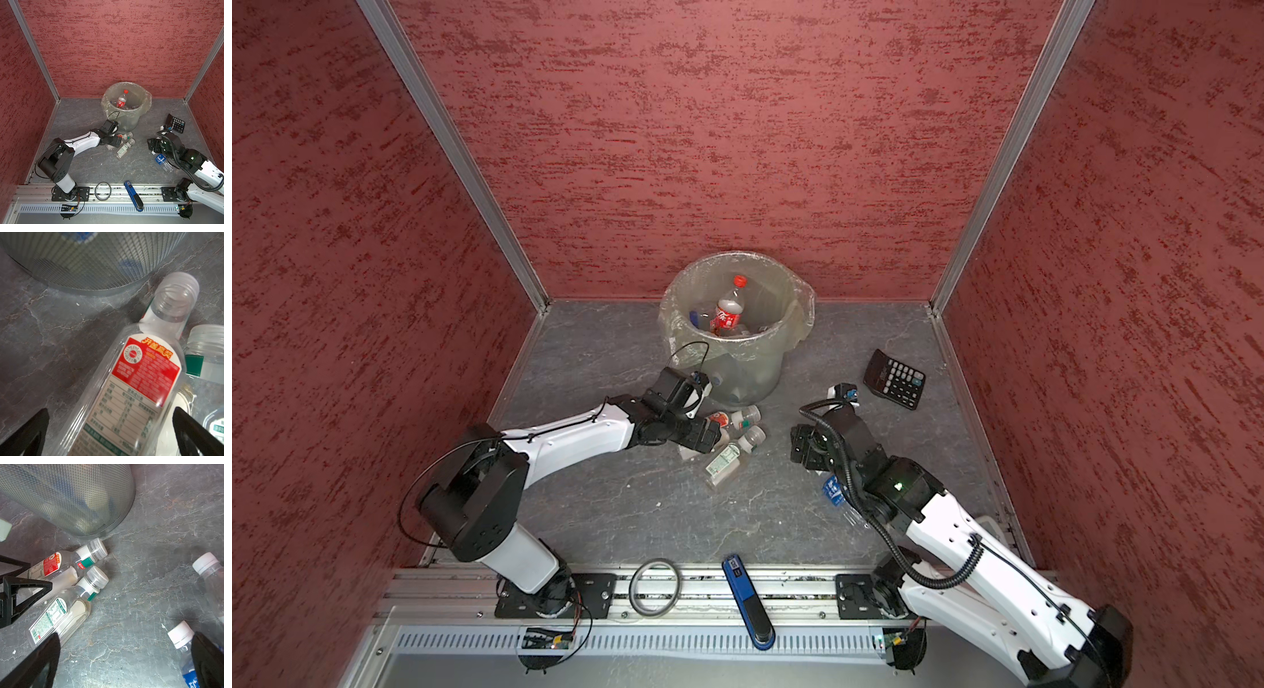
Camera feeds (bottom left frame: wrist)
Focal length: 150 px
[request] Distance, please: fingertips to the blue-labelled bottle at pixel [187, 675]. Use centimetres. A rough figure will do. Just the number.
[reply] 13
